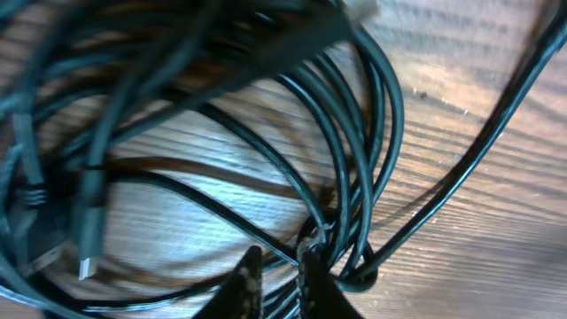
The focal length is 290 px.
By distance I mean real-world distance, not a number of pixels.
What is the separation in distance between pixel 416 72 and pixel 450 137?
0.110 ft

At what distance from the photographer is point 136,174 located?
0.348 feet

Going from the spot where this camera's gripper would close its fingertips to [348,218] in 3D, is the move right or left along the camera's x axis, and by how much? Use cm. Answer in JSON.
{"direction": "right", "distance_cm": 2.7}

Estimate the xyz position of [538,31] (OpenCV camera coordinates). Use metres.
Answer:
(0.084, -0.043, 0.094)

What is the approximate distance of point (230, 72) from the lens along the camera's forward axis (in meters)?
0.089

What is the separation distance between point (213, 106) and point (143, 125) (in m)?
0.024

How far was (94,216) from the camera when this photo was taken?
10.1 centimetres

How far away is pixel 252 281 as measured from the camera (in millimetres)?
70

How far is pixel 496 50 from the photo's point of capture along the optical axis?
0.315 ft

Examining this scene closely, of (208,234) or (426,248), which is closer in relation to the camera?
(208,234)

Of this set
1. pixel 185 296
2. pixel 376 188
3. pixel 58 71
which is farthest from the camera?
pixel 185 296

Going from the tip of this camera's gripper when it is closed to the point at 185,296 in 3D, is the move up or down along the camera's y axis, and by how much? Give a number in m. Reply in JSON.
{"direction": "down", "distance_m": 0.034}

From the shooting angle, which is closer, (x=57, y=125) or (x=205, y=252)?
(x=57, y=125)

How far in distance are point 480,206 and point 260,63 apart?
12.4 centimetres

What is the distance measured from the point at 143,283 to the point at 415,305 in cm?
15.9

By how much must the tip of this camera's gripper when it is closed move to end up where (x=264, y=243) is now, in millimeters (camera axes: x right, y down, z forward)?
(-8, 3, 33)

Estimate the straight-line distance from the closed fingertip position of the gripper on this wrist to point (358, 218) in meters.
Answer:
0.042

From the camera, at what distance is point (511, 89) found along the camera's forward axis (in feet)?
0.344

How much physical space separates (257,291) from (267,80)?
0.063m

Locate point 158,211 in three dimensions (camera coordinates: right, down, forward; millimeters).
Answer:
(-52, 21, 118)

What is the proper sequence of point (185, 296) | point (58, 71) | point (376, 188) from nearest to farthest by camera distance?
point (58, 71) < point (376, 188) < point (185, 296)

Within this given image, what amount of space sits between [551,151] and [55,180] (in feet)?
0.646

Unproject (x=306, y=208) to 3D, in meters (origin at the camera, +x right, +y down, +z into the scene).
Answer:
(0.010, 0.021, 0.125)

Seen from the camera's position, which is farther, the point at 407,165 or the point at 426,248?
the point at 426,248

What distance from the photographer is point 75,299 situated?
0.134 metres

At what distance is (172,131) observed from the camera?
0.100m

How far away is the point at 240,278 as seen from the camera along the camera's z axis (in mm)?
70
